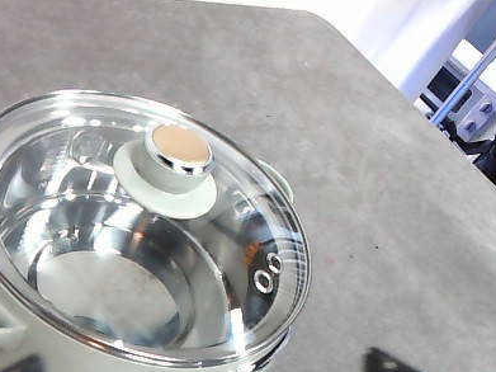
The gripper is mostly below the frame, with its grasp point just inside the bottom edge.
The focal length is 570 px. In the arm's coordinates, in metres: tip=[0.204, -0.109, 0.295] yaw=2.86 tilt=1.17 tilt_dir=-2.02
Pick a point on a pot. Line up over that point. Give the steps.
Pot: pixel (123, 246)
Spot straight below the gripper: below the picture
Offset right in the picture ≈ 0.023 m
Offset up in the picture ≈ 0.285 m
Picture right, in the arm's axes = (cos(yaw), sin(yaw)) = (cos(2.86), sin(2.86)) = (-0.961, 0.278)
Picture up, in the arm's axes = (-sin(yaw), cos(yaw)) = (-0.278, -0.961)
Move = offset right · picture right + offset up · picture up = 0.023 · (-0.961, 0.278) + 0.285 · (-0.278, -0.961) = (-0.101, -0.267) m
Target = tip + move = (0.204, -0.109) + (-0.101, -0.267) = (0.103, -0.376) m
Distance to move = √((-0.101)² + (-0.267)²) = 0.285 m
Lined up before moving (within 0.02 m)? 0.285 ≥ 0.02, so no
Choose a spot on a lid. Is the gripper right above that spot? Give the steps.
Lid: pixel (121, 217)
Spot straight below the gripper: below the picture
Offset right in the picture ≈ 0.013 m
Offset up in the picture ≈ 0.290 m
Picture right, in the arm's axes = (cos(yaw), sin(yaw)) = (cos(2.86), sin(2.86)) = (-0.961, 0.278)
Picture up, in the arm's axes = (-sin(yaw), cos(yaw)) = (-0.278, -0.961)
Move = offset right · picture right + offset up · picture up = 0.013 · (-0.961, 0.278) + 0.290 · (-0.278, -0.961) = (-0.093, -0.275) m
Target = tip + move = (0.204, -0.109) + (-0.093, -0.275) = (0.111, -0.384) m
Distance to move = √((-0.093)² + (-0.275)²) = 0.290 m
Lined up (within 0.02 m)? 0.290 ≥ 0.02, so no
